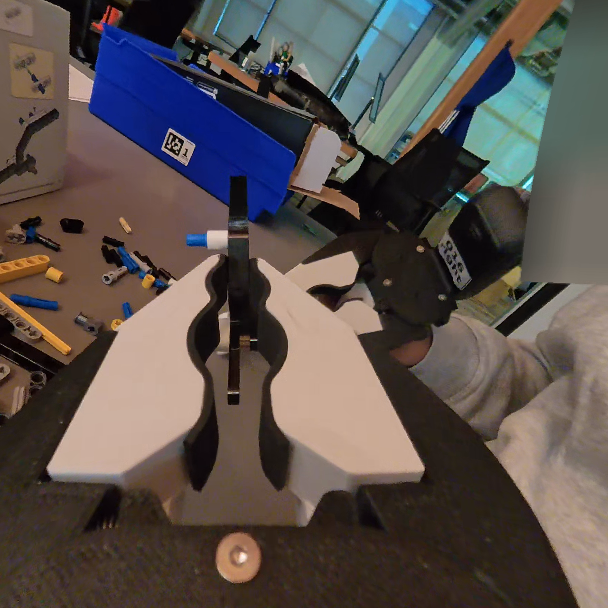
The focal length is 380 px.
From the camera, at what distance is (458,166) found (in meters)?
2.33

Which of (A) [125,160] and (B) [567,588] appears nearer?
(B) [567,588]

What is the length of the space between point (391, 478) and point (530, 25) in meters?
3.10

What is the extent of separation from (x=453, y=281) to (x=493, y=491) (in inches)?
9.72

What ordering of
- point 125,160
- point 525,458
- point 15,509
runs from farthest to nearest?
point 125,160 > point 525,458 > point 15,509

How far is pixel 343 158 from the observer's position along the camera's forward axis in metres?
1.72

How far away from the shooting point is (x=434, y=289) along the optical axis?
0.30 m

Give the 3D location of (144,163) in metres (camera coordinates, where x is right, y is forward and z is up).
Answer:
(-0.197, 0.439, 0.172)

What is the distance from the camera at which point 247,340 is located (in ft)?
0.52

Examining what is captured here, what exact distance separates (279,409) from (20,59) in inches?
11.08

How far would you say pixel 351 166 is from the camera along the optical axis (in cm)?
496.4

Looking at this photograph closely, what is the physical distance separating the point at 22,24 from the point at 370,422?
29.8 cm

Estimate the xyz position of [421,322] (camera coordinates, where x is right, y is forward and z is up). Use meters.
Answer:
(0.080, 0.286, -0.013)

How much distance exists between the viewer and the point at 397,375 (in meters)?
0.09

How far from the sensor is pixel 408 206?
7.629 feet

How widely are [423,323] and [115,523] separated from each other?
0.26 metres

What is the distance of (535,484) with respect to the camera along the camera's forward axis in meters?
0.26

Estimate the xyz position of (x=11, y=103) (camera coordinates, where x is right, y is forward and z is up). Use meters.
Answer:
(-0.187, 0.216, 0.128)

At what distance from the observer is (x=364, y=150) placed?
2334mm

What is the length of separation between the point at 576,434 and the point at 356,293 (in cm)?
15.7

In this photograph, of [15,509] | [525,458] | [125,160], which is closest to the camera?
[15,509]

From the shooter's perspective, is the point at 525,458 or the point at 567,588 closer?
the point at 567,588
